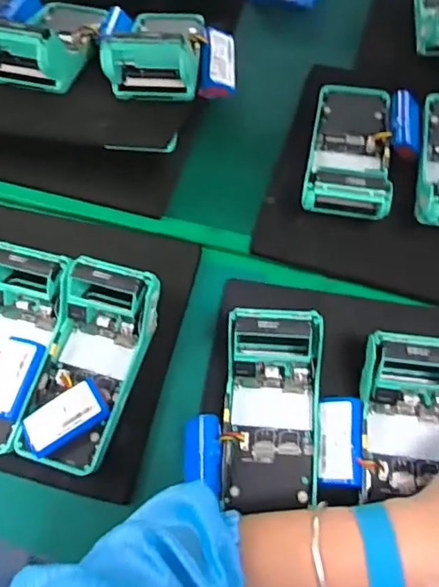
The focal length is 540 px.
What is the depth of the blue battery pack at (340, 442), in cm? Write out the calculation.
Opposite edges: (340, 397), (340, 487)
Real size: about 7.1 cm
Apparent size = 487 - 397 = 90 px
Depth = focal length * real size / apparent size = 540 * 7.1 / 90 = 42.6 cm
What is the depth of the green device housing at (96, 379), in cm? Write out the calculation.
Opposite edges: (122, 265), (60, 471)
Real size: about 18.2 cm
Apparent size = sqrt((122 - 60)^2 + (471 - 265)^2) = 215 px
Depth = focal length * real size / apparent size = 540 * 18.2 / 215 = 45.7 cm
